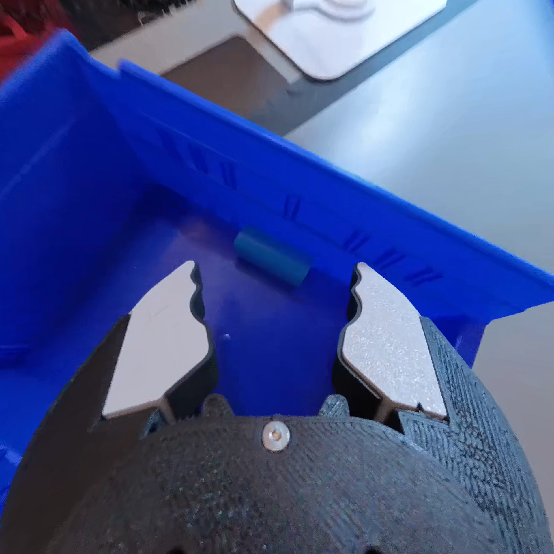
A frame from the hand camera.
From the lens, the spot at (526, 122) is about 9.9 inches away.
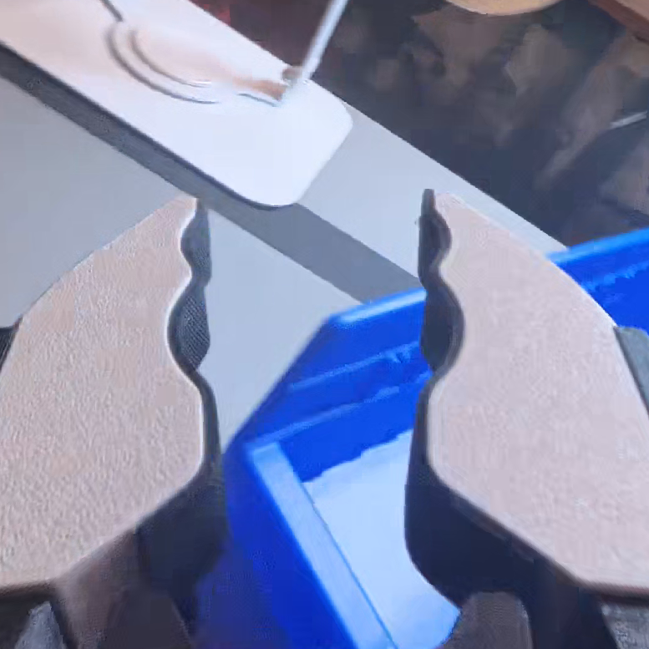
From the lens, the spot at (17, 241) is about 11.1 inches away.
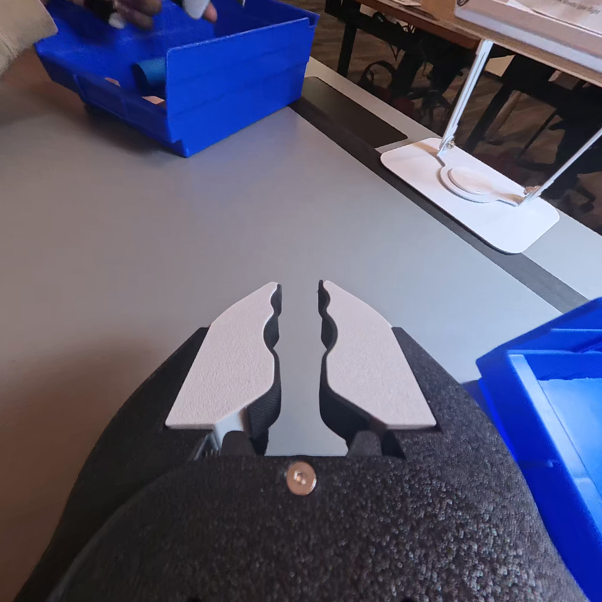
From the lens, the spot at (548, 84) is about 42.6 inches away.
